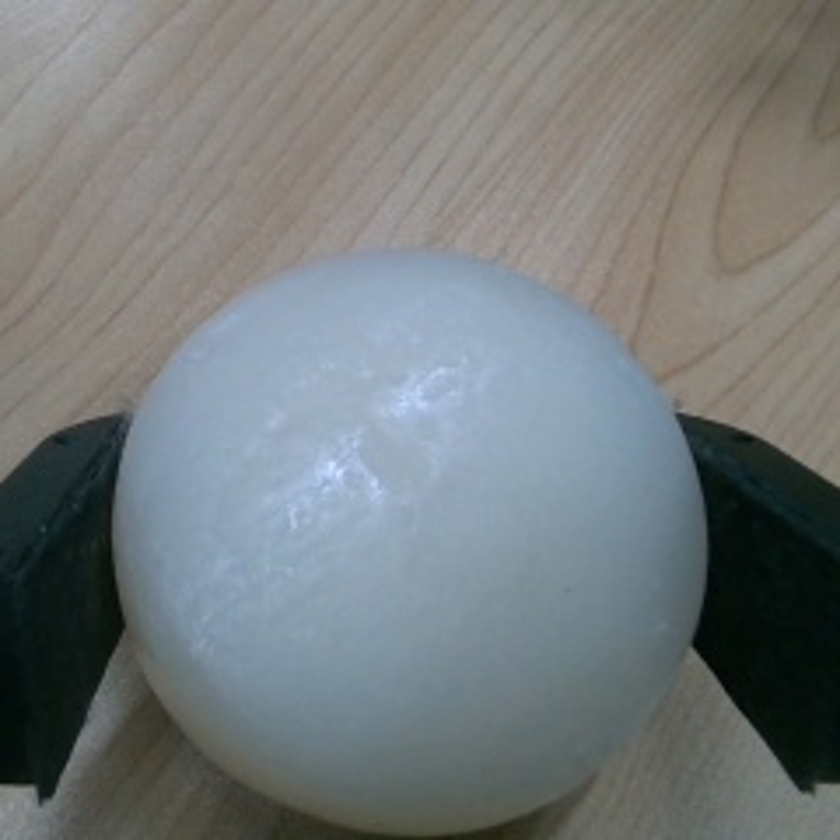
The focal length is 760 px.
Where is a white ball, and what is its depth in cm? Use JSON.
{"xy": [411, 526], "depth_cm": 6.8}
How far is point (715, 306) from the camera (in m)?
0.13
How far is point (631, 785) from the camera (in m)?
0.10
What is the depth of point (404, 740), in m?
0.07
